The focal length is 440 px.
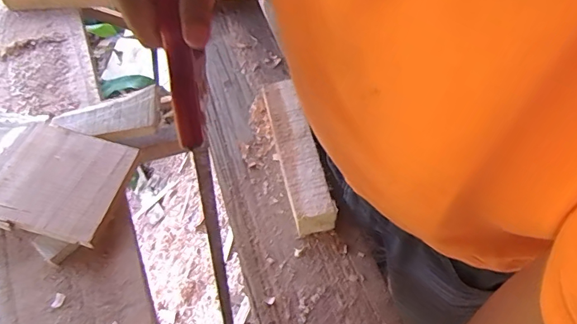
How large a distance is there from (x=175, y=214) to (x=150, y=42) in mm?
1345

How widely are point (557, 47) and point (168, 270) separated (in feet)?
4.90

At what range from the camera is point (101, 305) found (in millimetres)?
517

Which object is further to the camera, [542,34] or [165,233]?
[165,233]

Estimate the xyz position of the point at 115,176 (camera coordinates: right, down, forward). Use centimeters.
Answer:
(-22.2, 1.9, 57.4)

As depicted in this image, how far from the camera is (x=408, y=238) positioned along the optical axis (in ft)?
1.52

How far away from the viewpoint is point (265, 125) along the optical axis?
2.162 feet

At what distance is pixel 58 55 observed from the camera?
79.5 cm

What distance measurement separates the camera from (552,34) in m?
0.13

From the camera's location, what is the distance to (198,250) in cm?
140.3

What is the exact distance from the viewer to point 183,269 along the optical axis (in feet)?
4.70

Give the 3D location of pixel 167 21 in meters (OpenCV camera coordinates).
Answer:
(-0.088, -0.102, 0.321)

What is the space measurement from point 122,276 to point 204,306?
829 mm

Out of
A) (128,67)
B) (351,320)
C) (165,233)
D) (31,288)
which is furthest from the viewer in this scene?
(128,67)

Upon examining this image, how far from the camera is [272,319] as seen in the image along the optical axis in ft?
1.63

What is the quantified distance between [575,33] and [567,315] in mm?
136

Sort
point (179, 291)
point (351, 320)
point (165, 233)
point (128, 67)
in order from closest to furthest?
point (351, 320) < point (179, 291) < point (165, 233) < point (128, 67)

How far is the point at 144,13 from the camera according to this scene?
0.33 m

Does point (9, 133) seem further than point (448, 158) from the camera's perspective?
Yes

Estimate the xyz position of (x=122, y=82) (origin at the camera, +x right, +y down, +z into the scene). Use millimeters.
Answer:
(-610, -292, 1635)

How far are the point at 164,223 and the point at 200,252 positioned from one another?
324mm

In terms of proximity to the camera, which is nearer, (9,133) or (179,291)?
(9,133)
